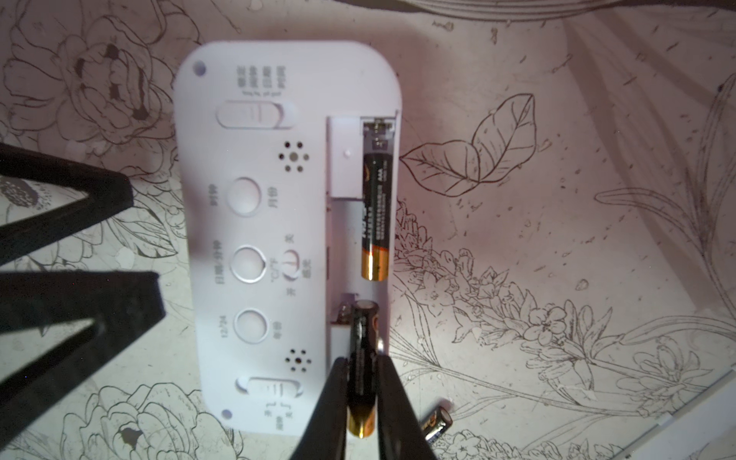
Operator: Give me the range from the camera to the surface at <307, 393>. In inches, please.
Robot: The depth is 4.0 inches.
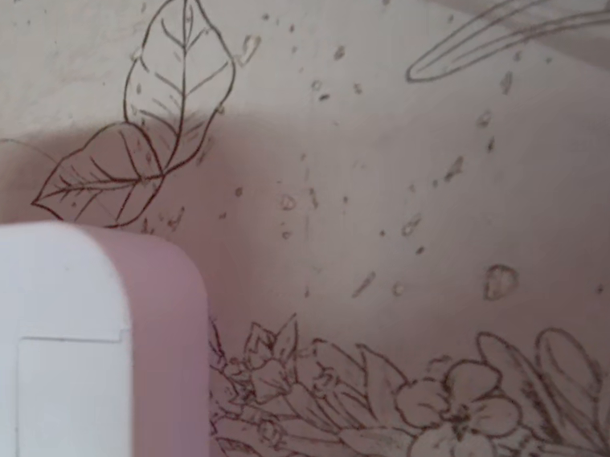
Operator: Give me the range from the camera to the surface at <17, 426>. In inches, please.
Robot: The depth is 3.4 inches.
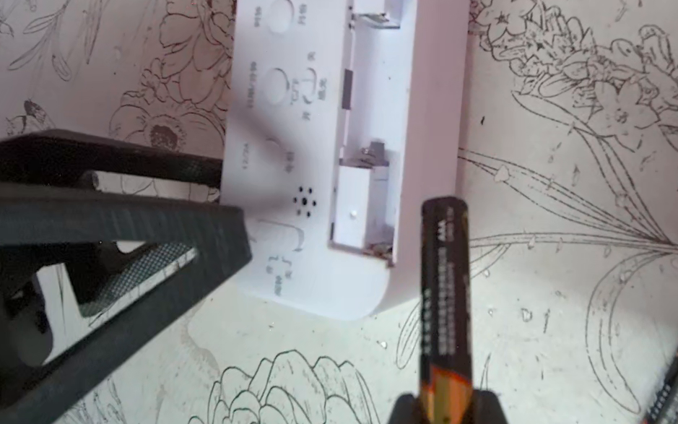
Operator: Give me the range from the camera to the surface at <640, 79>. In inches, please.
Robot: The depth is 5.4 inches.
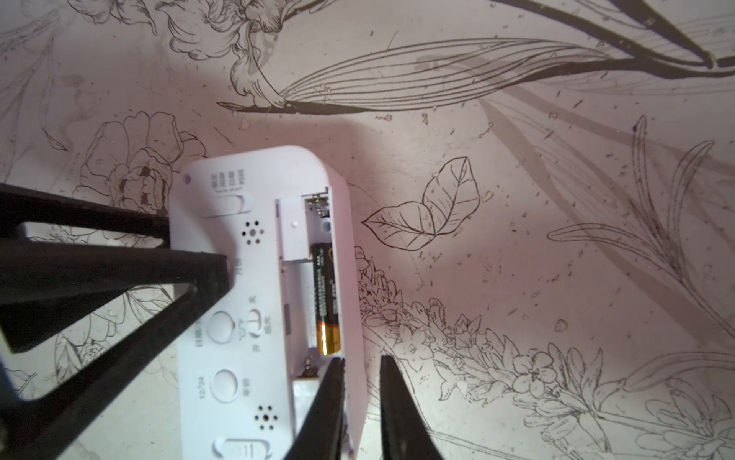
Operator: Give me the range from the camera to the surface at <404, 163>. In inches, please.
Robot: The depth is 5.8 inches.
